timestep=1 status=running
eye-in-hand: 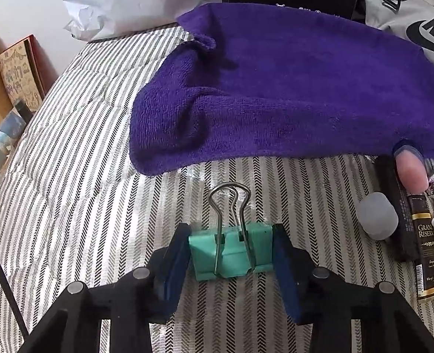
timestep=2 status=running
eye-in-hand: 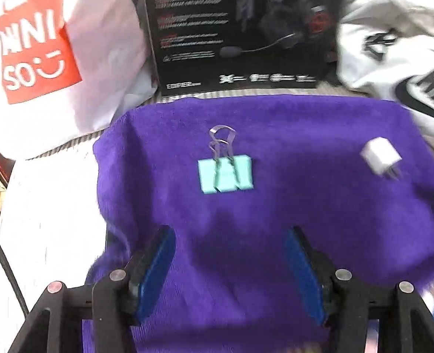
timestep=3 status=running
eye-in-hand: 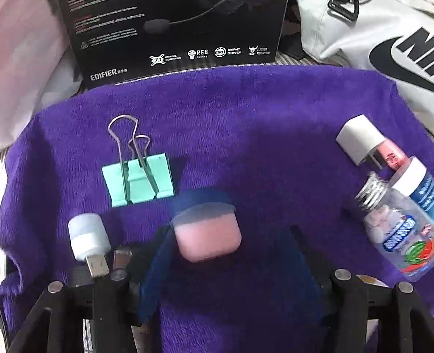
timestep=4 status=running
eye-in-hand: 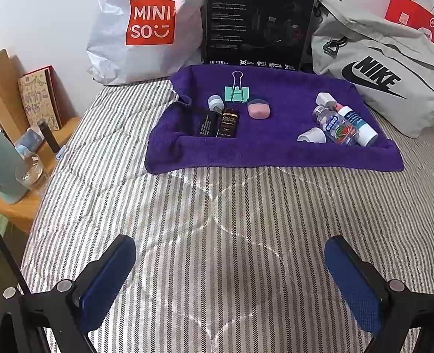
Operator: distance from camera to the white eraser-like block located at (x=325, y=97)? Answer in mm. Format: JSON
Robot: {"result_mm": 352}
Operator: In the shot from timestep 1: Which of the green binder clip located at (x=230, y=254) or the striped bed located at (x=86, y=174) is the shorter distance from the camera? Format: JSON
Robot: {"result": "green binder clip"}
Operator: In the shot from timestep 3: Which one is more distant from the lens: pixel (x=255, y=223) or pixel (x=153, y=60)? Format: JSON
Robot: {"result": "pixel (x=153, y=60)"}
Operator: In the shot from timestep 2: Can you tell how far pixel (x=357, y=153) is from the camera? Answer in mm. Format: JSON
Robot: {"result_mm": 209}
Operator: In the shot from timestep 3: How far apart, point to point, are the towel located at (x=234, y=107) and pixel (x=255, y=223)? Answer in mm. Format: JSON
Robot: {"result_mm": 90}
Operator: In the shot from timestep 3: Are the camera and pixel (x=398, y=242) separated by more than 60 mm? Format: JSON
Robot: {"result": true}
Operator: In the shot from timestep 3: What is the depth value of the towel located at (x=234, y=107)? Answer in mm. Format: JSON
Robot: {"result_mm": 170}
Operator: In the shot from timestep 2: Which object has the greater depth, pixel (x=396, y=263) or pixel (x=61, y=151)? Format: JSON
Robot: {"result": "pixel (x=61, y=151)"}
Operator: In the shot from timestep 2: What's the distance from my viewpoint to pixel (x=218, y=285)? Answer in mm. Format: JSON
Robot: {"result_mm": 150}
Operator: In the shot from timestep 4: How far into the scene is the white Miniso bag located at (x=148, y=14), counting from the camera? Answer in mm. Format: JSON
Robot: {"result_mm": 295}
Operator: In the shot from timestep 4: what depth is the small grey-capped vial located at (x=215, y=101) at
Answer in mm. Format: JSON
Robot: {"result_mm": 336}
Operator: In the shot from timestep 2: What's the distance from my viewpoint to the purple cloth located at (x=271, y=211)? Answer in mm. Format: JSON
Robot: {"result_mm": 180}
